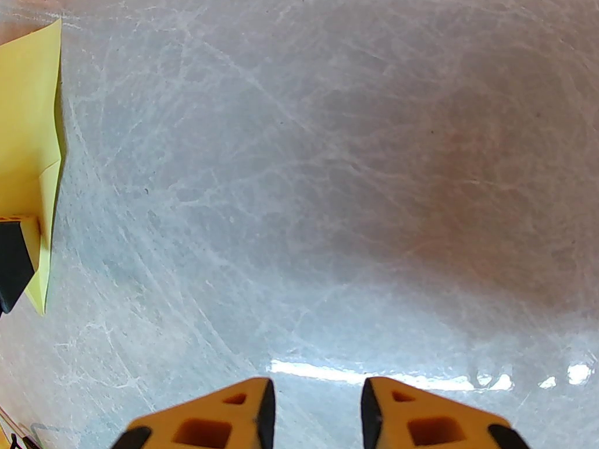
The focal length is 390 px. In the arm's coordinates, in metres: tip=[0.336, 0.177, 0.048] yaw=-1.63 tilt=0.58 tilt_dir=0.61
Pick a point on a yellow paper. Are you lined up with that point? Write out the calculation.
Yellow paper: at (6, 87)
Where the gripper would land: (366, 321)
Gap right in the image ≈ -0.243 m
Gap up in the image ≈ 0.119 m
Image right, in the arm's axes = (cos(yaw), sin(yaw)) = (cos(-1.63), sin(-1.63)) = (-0.059, -0.998)
Image up, in the arm's axes = (-sin(yaw), cos(yaw)) = (0.998, -0.059)
Move = gap right · image right + gap up · image up = -0.243 · (-0.059, -0.998) + 0.119 · (0.998, -0.059) = (0.133, 0.235) m
Goal = tip + move = (0.336, 0.177) + (0.133, 0.235) = (0.469, 0.412) m
Distance to move = √(0.133² + 0.235²) = 0.270 m
Lined up (within 0.02 m)? 0.270 ≥ 0.02, so no
